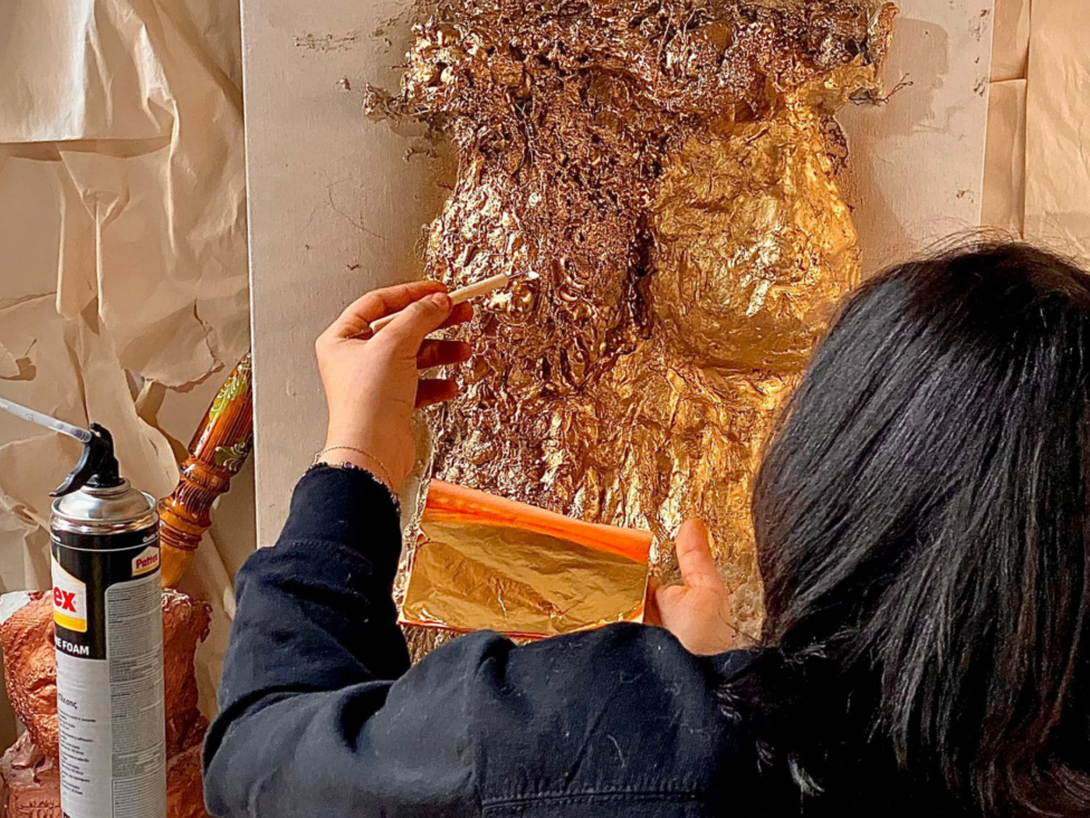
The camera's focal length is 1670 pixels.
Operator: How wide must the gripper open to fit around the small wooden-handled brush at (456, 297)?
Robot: about 8 millimetres
